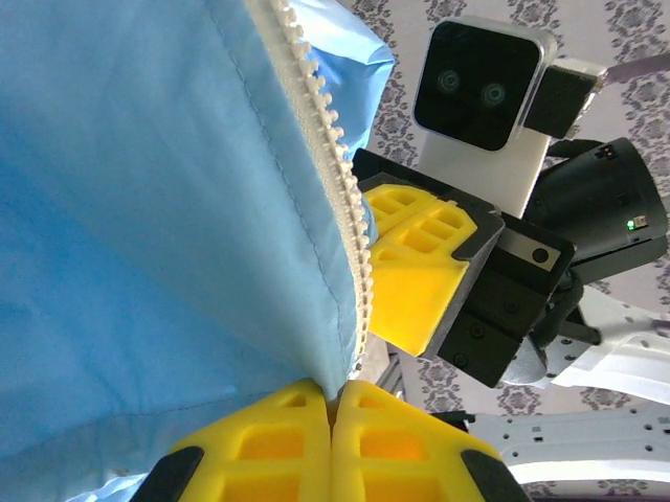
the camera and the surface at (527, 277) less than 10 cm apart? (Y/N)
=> N
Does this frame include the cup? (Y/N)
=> N
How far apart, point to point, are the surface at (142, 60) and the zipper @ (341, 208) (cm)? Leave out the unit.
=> 4.6
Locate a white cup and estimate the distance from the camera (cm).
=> White cup not found
